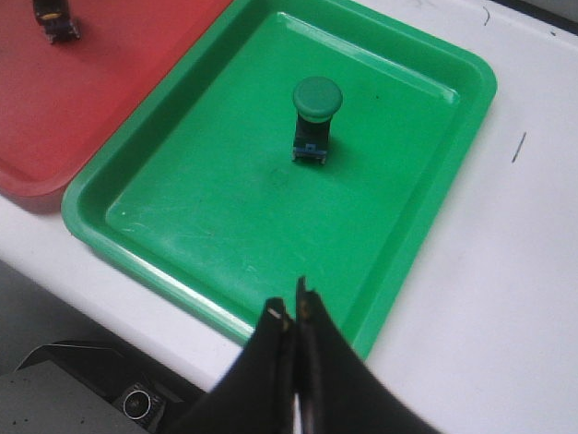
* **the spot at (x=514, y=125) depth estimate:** 432 mm
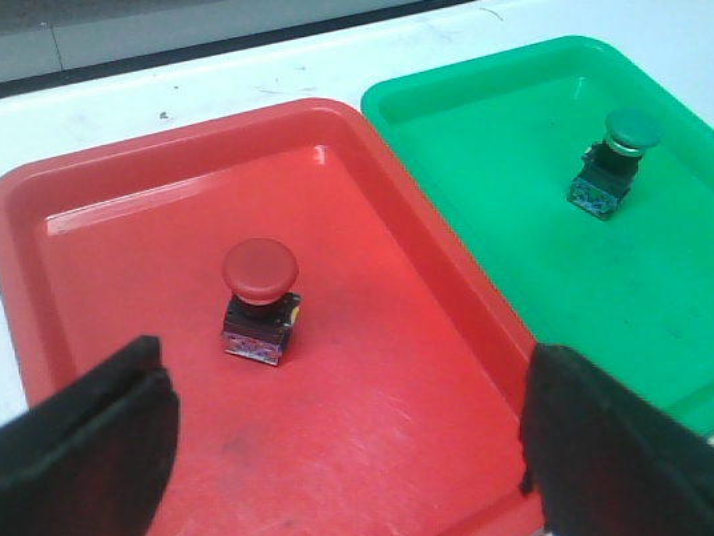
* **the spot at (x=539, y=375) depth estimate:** 105 mm
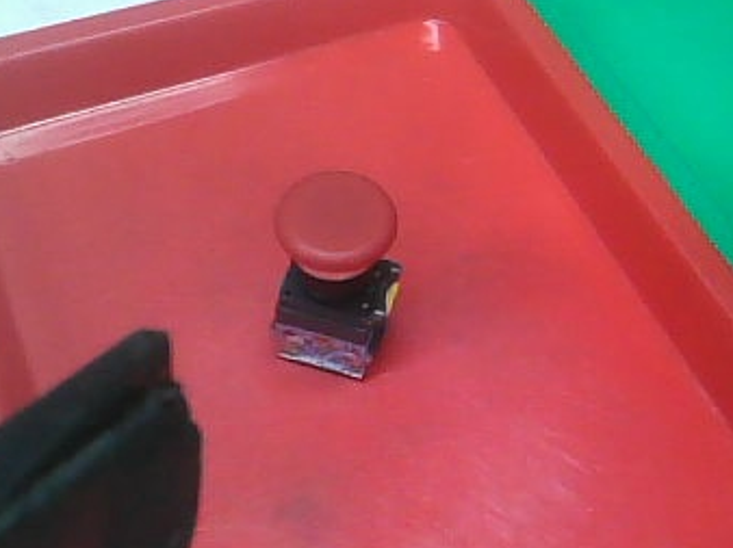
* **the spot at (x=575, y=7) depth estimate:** 503 mm
